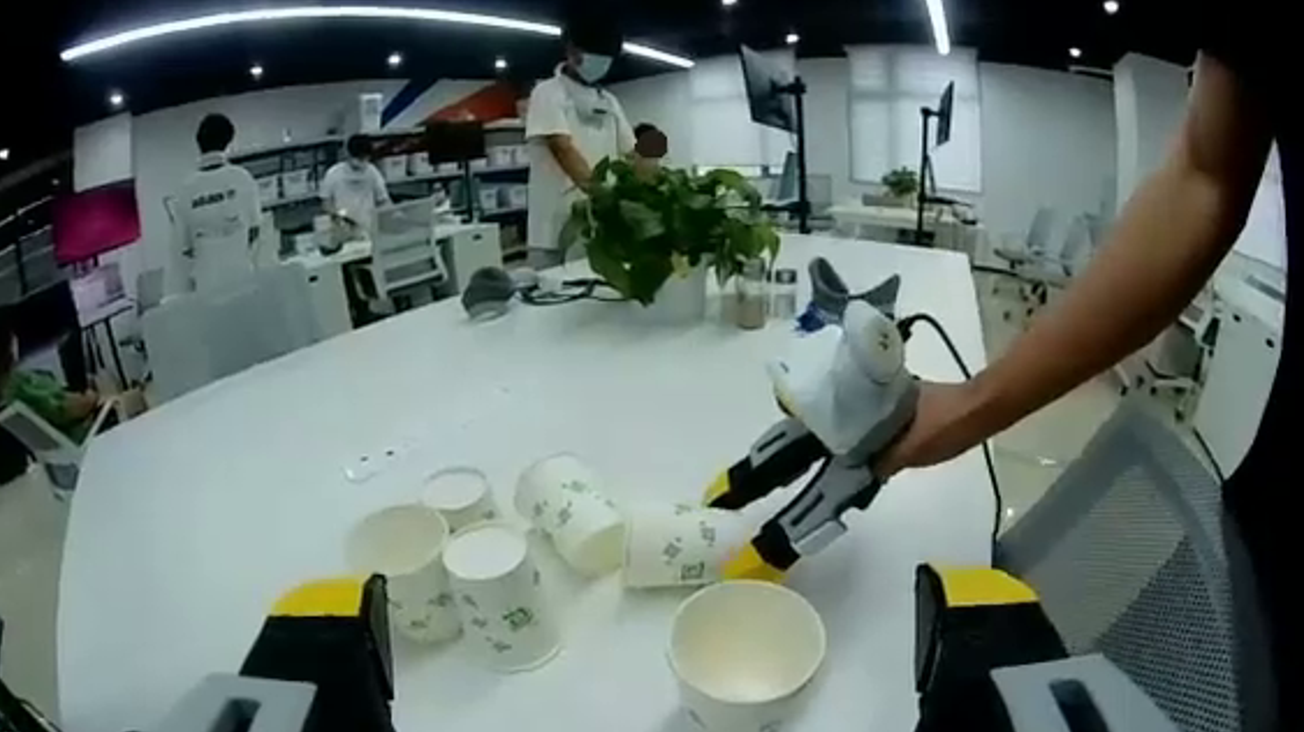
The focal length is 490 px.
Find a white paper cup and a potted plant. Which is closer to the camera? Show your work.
White paper cup: pixel (746, 642), depth ≈ 20.9 cm
Potted plant: pixel (654, 230), depth ≈ 76.8 cm
Depths: 20.9 < 76.8
Closer to the camera: white paper cup
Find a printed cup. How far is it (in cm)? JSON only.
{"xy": [679, 545], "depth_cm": 30.7}
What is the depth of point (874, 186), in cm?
508.6
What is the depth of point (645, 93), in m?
6.20
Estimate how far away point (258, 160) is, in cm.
335.9
